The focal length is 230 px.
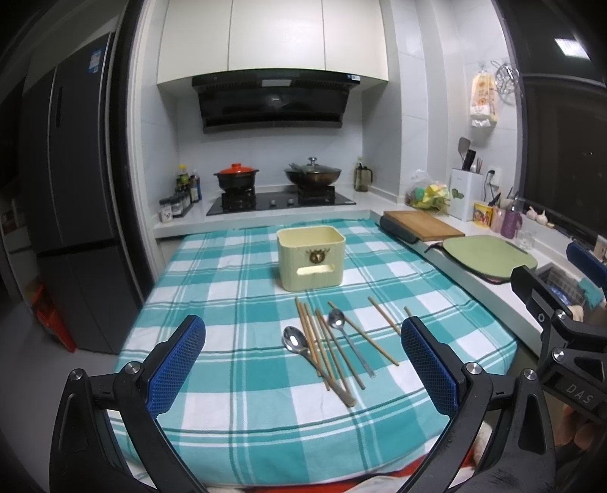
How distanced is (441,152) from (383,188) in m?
0.436

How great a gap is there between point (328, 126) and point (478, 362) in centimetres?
153.3

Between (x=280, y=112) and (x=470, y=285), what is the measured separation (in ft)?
4.234

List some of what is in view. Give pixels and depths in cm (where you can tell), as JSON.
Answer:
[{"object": "teal checked tablecloth", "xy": [228, 303], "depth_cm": 53.8}, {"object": "green board", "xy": [489, 256], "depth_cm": 57.1}, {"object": "wok", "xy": [313, 175], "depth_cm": 115.5}, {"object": "fridge", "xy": [68, 190]}, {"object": "cream utensil box", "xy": [311, 262], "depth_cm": 56.0}, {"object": "red-lidded pot", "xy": [236, 177], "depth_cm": 113.1}]

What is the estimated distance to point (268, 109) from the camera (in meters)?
1.182

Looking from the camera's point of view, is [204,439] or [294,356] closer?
[204,439]

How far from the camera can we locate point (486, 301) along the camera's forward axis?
17.53 inches

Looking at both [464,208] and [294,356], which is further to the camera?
[464,208]

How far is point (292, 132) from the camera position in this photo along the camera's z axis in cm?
139.6

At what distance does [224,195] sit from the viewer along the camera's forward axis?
1.161 m

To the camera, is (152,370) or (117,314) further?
(117,314)

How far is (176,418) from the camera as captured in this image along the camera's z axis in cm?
25.1

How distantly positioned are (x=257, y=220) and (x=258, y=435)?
860 millimetres

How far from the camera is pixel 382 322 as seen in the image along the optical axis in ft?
1.546

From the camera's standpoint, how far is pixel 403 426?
0.802ft

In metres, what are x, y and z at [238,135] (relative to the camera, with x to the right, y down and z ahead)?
(-0.406, -0.742, 1.337)

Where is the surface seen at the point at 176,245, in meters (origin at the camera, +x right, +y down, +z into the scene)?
(-0.575, -0.026, 0.974)

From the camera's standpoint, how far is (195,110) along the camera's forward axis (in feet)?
3.941
